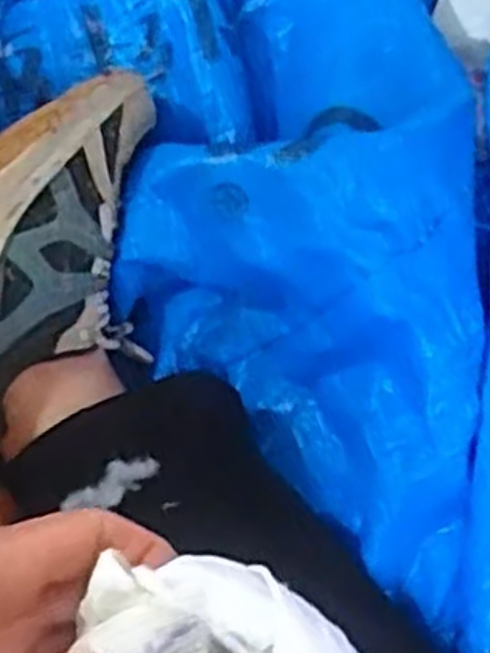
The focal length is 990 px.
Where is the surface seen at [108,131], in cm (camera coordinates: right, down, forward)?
(-8.5, -12.0, 60.8)

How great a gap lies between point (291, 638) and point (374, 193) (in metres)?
0.307

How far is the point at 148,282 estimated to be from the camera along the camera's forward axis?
2.054 feet

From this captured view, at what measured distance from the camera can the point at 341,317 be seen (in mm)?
578

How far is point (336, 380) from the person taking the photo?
601 millimetres

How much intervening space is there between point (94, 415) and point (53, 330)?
0.058 meters

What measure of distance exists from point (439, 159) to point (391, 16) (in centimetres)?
13.7

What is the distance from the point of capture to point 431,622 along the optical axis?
1.869ft

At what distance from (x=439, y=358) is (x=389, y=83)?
0.175m

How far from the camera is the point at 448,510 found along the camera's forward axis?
564 millimetres

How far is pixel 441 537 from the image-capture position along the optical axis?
56.9 cm

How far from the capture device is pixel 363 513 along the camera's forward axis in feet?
1.892

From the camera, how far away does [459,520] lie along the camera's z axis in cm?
56.5

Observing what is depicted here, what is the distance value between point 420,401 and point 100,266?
0.684 ft

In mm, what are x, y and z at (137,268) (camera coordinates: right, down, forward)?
(-68, -36, 620)

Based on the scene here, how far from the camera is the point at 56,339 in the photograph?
1.878 feet

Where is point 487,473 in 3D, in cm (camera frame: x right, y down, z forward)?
(13.5, 8.2, 55.5)
